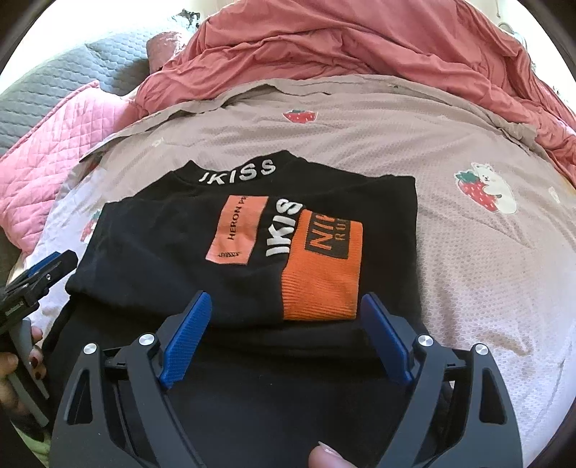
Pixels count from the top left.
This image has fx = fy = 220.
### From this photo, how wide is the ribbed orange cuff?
5.1 centimeters

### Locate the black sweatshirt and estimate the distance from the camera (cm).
<173, 234>, 18.8 centimeters

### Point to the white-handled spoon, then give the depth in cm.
I don't see a white-handled spoon.

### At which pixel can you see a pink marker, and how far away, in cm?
There isn't a pink marker in this view.

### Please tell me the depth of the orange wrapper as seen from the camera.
I can't tell, because I don't see any orange wrapper.

